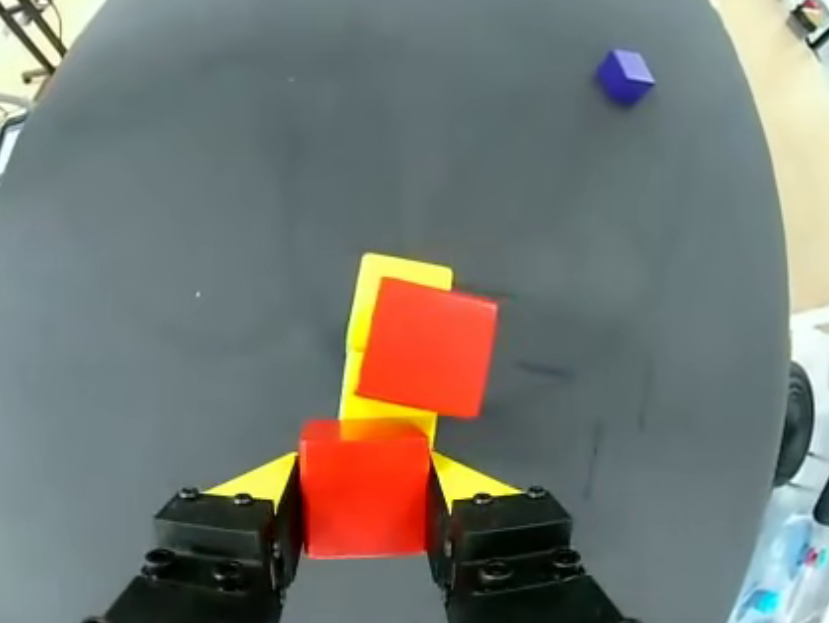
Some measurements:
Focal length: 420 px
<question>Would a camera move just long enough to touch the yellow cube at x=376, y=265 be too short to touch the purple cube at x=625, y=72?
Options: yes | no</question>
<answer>yes</answer>
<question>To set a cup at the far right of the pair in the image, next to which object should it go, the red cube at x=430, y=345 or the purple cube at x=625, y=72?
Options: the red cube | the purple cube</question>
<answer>the purple cube</answer>
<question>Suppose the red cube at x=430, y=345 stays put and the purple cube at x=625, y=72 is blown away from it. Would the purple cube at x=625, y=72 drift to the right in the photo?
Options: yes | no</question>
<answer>yes</answer>
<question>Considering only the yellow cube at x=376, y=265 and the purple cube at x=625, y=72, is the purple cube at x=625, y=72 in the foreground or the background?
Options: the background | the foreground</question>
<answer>the background</answer>
